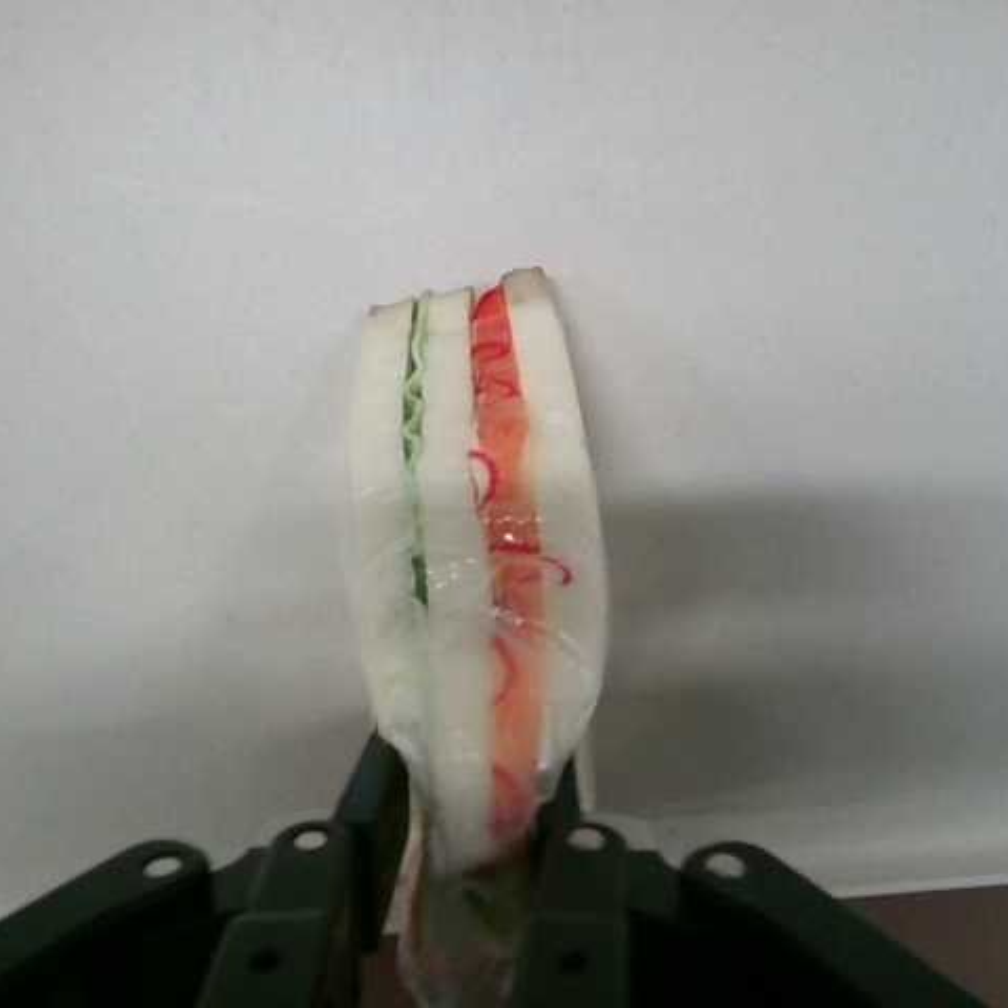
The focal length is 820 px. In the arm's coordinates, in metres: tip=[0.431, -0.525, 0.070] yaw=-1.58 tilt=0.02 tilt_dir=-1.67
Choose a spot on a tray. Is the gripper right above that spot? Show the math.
Tray: at (868, 250)
Spot straight below the gripper: (474, 775)
Error right in the image ≈ 0.100 m
Error up in the image ≈ 0.109 m
Image right, in the arm's axes = (cos(yaw), sin(yaw)) = (cos(-1.58), sin(-1.58)) = (-0.009, -1.000)
Image up, in the arm's axes = (-sin(yaw), cos(yaw)) = (1.000, -0.009)
Move = error right × image right + error up × image up = 0.100 × (-0.009, -1.000) + 0.109 × (1.000, -0.009) = (0.108, -0.101) m
New position = tip + move = (0.431, -0.525) + (0.108, -0.101) = (0.539, -0.626) m
Distance to move = √(0.108² + (-0.101)²) = 0.148 m
Lined up (within 0.02 m)? 0.148 ≥ 0.02, so no
